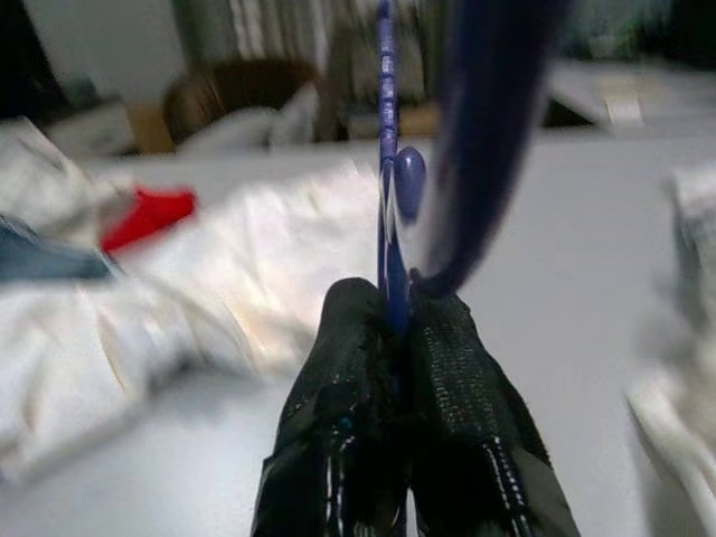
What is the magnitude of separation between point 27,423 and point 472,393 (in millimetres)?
264

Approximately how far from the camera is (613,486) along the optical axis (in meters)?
0.207

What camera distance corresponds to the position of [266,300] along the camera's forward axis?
31.9cm

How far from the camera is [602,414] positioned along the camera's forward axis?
0.242 meters

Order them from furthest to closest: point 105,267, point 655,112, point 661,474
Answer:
point 655,112 → point 105,267 → point 661,474

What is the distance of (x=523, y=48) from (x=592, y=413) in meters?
0.235

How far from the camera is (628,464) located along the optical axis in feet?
0.708

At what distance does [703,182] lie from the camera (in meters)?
0.469

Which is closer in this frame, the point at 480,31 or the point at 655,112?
the point at 480,31

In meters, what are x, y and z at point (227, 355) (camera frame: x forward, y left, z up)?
(0.272, 0.077, -0.055)

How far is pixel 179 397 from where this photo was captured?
0.879 feet

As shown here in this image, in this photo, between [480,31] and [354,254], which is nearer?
[480,31]

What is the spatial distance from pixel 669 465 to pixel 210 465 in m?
0.222

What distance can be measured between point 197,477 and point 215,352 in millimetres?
70

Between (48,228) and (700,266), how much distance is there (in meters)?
0.580

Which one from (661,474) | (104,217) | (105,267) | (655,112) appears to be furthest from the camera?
(655,112)

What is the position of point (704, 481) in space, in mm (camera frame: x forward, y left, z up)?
(181, -140, -87)

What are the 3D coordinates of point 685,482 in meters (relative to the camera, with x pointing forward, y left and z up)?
(0.192, -0.140, -0.093)

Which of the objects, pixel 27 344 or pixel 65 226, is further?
pixel 65 226

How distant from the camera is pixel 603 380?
0.263 m

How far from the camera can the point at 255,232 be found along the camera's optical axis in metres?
0.399

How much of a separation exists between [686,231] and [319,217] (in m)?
0.340

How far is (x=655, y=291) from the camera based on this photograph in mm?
338
